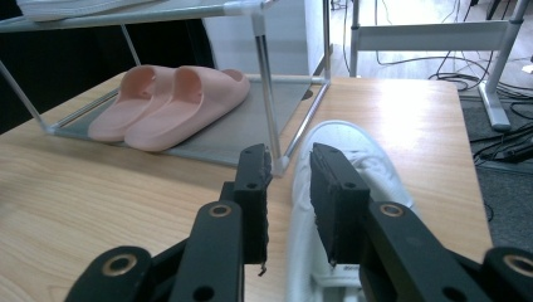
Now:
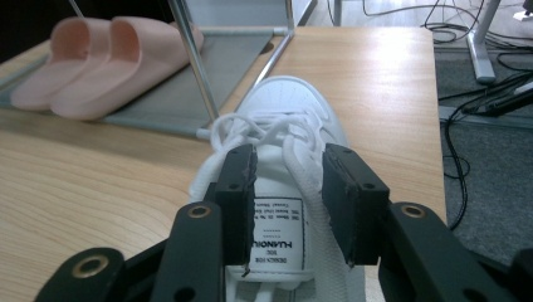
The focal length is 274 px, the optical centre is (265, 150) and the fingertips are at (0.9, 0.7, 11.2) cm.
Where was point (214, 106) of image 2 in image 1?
[277, 142]
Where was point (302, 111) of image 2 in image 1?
[364, 150]
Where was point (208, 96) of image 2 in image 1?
[274, 133]
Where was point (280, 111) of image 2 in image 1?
[347, 149]
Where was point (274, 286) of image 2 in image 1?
[356, 292]
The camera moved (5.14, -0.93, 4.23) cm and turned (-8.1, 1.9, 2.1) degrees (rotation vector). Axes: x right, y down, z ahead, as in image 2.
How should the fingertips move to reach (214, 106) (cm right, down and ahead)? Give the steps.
Match in image 1: (277, 142)
Lens distortion: small
With the camera's turn undone = (277, 142) rotated by (8.1, -1.9, -2.1) degrees = (267, 103)
Shift in x = 267 - 214 = 53 px
Pixels from centre = 267 - 265 = 2 px
Depth = (focal length * move right - pixels from centre * move ahead) / shift = (274 * 5.14 - 2 * 4.23) / 53 = (1408.36 - 8.46) / 53 = 1399.9 / 53 = 26.4 cm
Right of the camera = (x - centre x) * depth / focal length = (214 - 265) * 26.4 / 274 = -4.9 cm
Down from the camera = (y - centre y) * depth / focal length = (106 - 150) * 26.4 / 274 = -4.2 cm
From the fingertips = (right, down, depth) - fingertips = (-4.9, -4.2, 26.4) - (0.9, 0.7, 11.2) = (-5.8, -4.9, 15.2) cm
Would closing now pinch that exact spot? no
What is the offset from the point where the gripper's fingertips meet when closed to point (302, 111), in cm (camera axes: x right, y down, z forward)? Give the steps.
Match in image 1: (364, 150)
Lens distortion: small
With the camera's turn undone = (364, 150) rotated by (8.1, -1.9, -2.1) degrees = (354, 108)
Shift in x = 354 - 302 = 52 px
Pixels from centre = 354 - 265 = 89 px
Depth = (focal length * move right - pixels from centre * move ahead) / shift = (274 * 5.14 - 89 * 4.23) / 52 = (1408.36 - 376.47) / 52 = 1031.89 / 52 = 19.8 cm
Right of the camera = (x - centre x) * depth / focal length = (302 - 265) * 19.8 / 274 = 2.7 cm
Down from the camera = (y - centre y) * depth / focal length = (111 - 150) * 19.8 / 274 = -2.8 cm
From the fingertips = (right, down, depth) - fingertips = (2.7, -2.8, 19.8) - (0.9, 0.7, 11.2) = (1.8, -3.5, 8.6) cm
Would closing now pinch that exact spot? no
